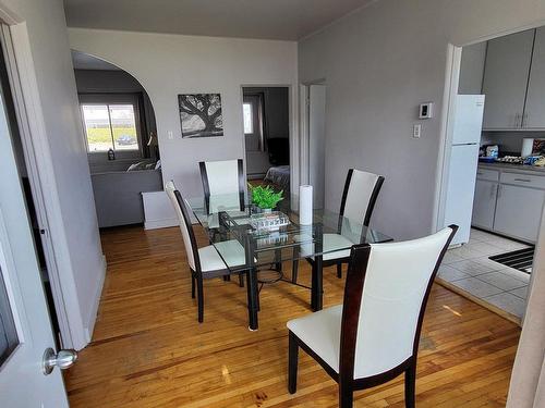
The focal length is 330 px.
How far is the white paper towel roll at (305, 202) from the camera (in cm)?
223.0
